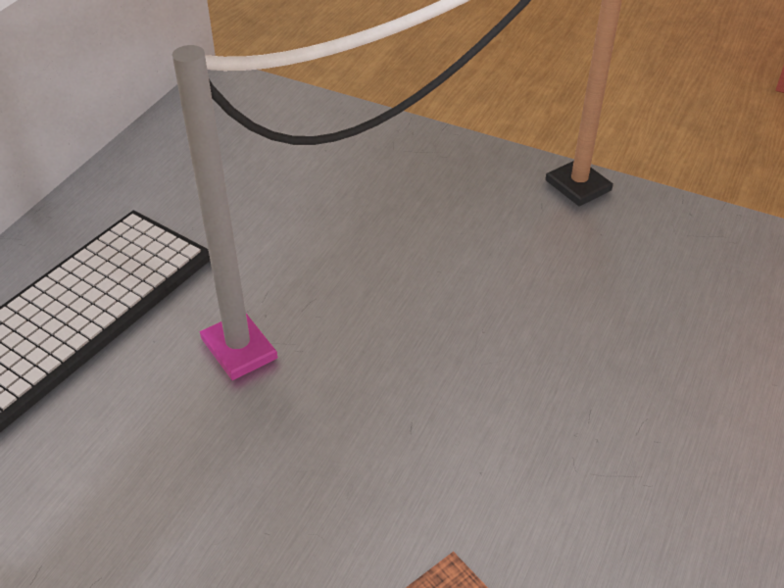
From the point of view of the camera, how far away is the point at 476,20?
284.5 centimetres

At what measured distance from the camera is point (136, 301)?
1034 millimetres

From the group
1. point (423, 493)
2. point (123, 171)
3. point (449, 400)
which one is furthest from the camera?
point (123, 171)

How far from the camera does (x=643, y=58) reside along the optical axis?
2.69 m

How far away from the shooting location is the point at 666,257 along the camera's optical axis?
1109 millimetres

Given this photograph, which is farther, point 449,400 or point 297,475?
point 449,400

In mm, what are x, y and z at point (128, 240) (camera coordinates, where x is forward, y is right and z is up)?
(1106, -309, 63)

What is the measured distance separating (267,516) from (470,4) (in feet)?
7.72

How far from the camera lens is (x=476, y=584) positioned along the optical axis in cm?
81.3

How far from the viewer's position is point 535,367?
990 millimetres

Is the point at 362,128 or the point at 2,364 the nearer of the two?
the point at 362,128

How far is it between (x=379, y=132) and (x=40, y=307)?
504mm

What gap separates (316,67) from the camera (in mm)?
2659

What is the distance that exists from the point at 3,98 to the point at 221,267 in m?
0.38

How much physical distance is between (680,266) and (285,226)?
1.545ft

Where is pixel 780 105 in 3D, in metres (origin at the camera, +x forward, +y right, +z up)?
(2.530, 1.044, 0.507)

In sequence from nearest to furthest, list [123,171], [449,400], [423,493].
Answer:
[423,493] < [449,400] < [123,171]

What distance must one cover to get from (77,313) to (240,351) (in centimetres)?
19.2

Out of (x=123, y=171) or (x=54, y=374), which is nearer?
(x=54, y=374)

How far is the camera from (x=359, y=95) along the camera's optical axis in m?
2.56

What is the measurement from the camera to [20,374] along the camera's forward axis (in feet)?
3.15

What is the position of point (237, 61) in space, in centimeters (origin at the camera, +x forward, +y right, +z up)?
(77.9, -12.8, 19.3)

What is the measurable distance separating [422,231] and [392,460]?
0.33 metres
